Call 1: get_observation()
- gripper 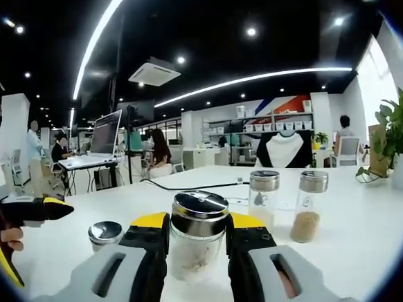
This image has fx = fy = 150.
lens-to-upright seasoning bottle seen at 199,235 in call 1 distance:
0.1 metres
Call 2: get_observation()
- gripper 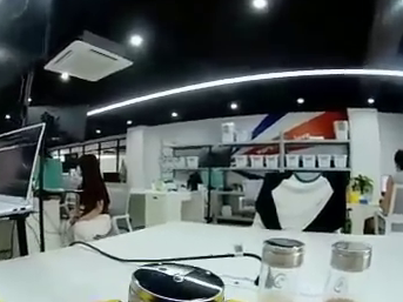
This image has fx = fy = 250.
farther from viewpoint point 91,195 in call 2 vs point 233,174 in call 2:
point 233,174 in call 2
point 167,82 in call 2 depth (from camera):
4.6 metres
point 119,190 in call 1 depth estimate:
0.5 metres
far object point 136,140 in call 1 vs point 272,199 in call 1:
point 136,140 in call 1
